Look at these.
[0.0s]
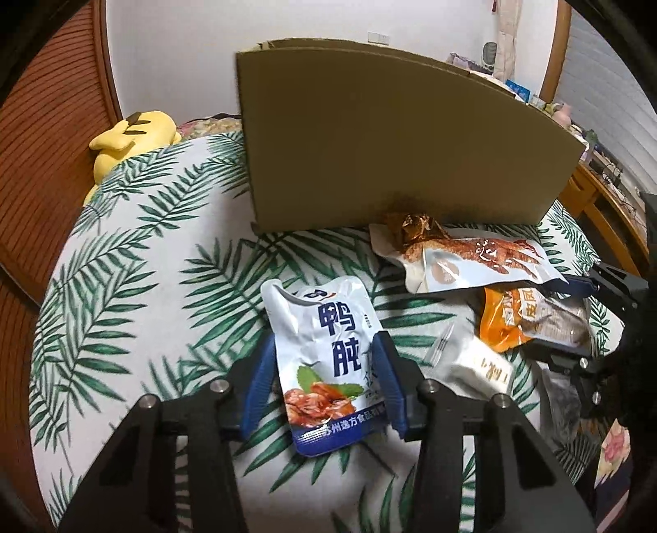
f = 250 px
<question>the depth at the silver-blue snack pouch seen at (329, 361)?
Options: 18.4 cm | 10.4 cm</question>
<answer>10.4 cm</answer>
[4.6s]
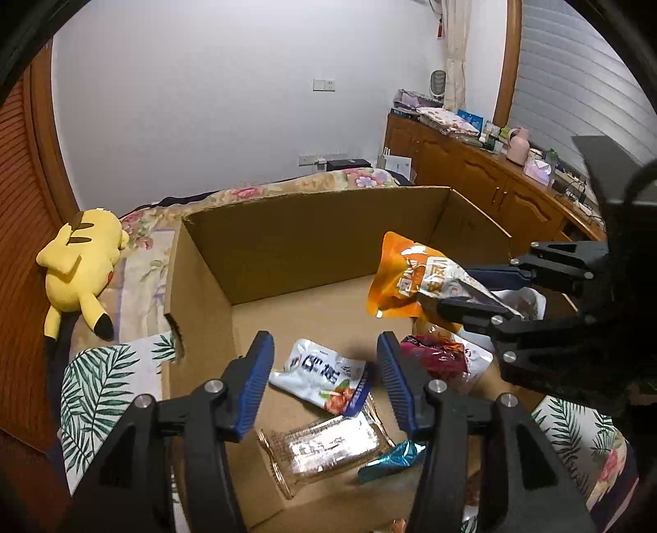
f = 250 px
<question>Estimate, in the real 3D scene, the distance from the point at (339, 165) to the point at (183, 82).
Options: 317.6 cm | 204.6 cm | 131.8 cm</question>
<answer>131.8 cm</answer>
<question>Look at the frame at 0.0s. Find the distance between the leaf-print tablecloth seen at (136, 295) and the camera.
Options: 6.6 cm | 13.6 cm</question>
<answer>13.6 cm</answer>
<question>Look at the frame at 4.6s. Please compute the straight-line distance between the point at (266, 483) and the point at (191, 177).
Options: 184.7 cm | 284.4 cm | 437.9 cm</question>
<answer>184.7 cm</answer>
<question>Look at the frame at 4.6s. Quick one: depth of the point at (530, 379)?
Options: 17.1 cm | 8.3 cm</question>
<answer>8.3 cm</answer>
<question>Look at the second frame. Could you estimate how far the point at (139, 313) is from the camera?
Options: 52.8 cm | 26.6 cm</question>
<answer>52.8 cm</answer>
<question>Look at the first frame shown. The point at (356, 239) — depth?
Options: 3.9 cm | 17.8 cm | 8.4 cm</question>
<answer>17.8 cm</answer>
